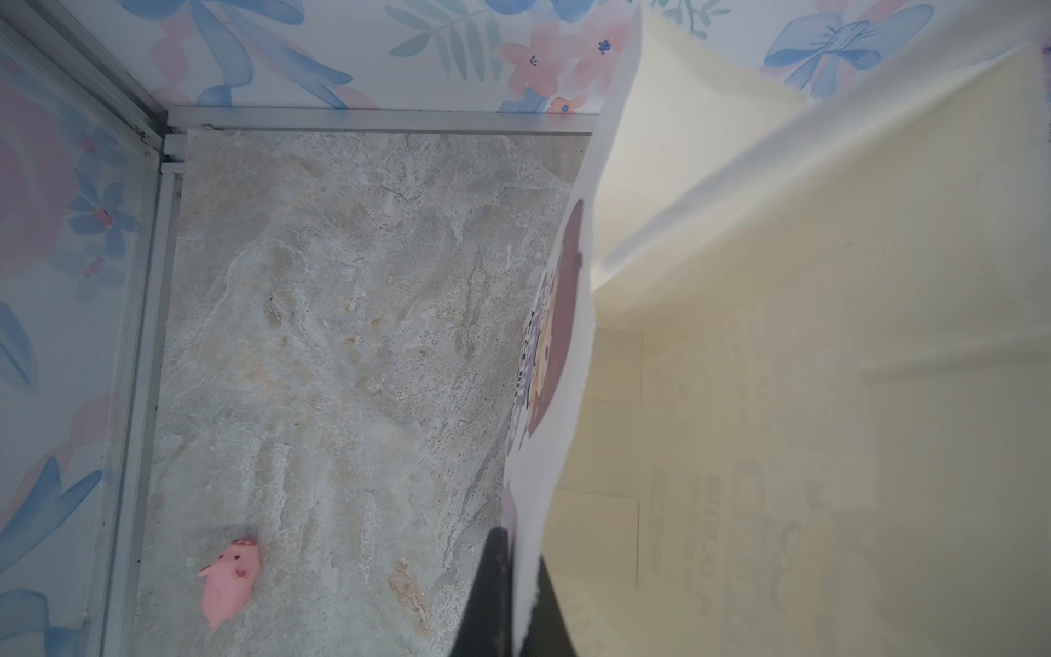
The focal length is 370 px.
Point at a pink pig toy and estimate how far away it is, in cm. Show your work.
Position in the image: (230, 580)
Edge pixels: (213, 562), (248, 601)
Apparent size = √((248 − 213)² + (601 − 562)²) = 52 px
Physical size ≈ 3.7 cm
Depth = focal length × physical size / apparent size = 370 × 3.7 / 52 = 26.3 cm
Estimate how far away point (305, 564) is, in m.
0.290
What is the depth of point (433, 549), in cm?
30.1
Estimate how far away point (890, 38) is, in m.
0.367
